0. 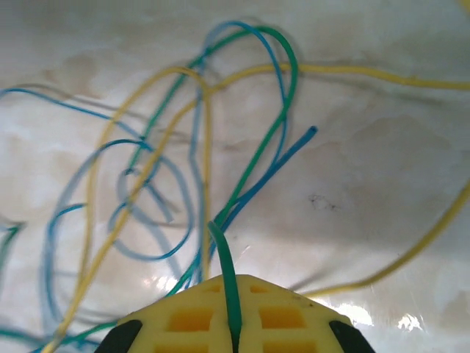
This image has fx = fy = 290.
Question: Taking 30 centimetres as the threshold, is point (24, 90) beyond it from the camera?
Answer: no

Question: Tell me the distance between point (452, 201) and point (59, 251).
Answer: roughly 21.7 centimetres

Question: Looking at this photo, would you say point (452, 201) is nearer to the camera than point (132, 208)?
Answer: yes

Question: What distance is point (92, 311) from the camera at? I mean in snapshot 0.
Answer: 17.6 centimetres, roughly.

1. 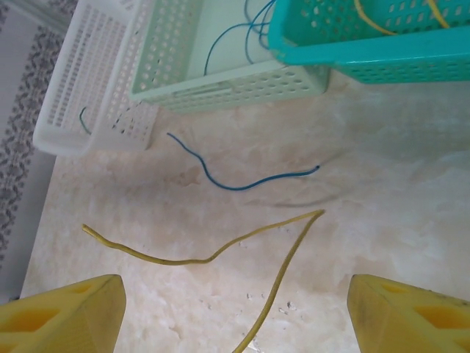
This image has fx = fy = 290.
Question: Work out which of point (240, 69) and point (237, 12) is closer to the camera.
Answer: Point (240, 69) is in front.

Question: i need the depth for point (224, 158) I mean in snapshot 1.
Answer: Point (224, 158) sits about 36.4 centimetres away.

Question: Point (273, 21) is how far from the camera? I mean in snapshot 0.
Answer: Roughly 14.3 centimetres.

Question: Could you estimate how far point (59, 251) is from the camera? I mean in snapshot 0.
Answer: The camera is 17.9 centimetres from point (59, 251).

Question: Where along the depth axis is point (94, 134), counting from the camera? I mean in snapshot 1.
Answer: Close to 37.2 centimetres.

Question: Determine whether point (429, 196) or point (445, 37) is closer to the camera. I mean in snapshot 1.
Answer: Point (445, 37) is the nearer one.

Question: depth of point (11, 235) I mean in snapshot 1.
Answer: Its depth is about 70.1 centimetres.

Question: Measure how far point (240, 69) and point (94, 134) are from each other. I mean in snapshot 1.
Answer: ~22.0 centimetres

